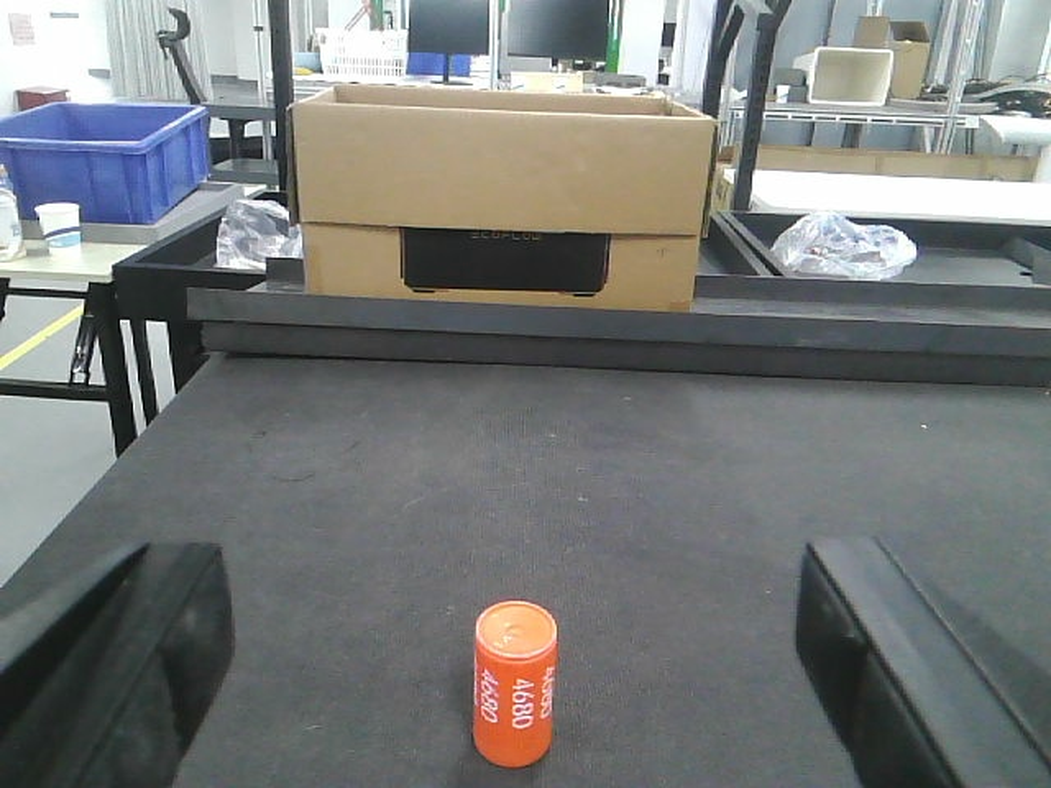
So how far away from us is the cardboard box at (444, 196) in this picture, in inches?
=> around 35.6 in
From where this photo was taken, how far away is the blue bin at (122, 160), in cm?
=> around 144.8 cm
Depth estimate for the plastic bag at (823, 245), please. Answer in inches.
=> around 65.9 in
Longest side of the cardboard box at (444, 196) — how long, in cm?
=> around 45.5 cm
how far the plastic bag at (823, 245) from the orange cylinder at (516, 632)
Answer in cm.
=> around 143.4 cm
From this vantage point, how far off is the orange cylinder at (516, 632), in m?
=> around 0.448 m
